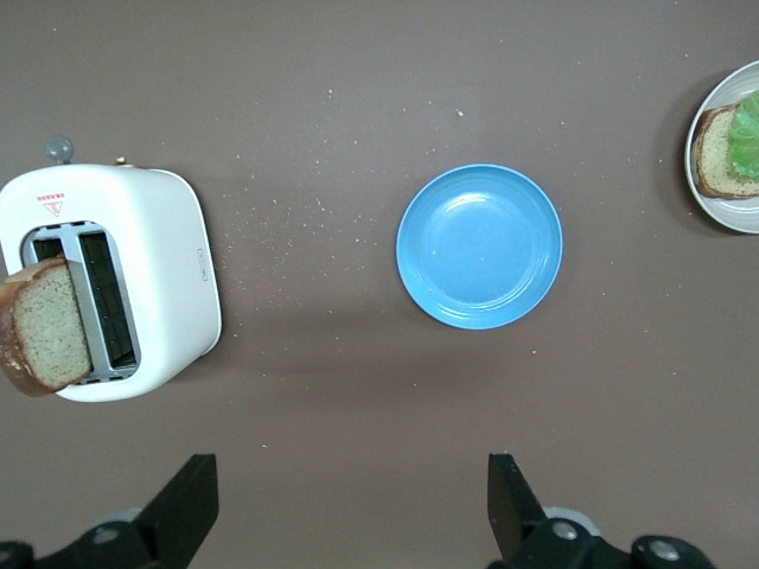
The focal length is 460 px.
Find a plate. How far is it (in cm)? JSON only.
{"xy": [480, 243], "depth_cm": 56.4}
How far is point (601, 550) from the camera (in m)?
0.101
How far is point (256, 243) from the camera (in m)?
0.569
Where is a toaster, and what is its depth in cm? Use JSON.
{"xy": [127, 228], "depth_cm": 40.7}
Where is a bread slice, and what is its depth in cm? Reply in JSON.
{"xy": [43, 340], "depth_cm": 37.4}
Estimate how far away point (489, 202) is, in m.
0.552
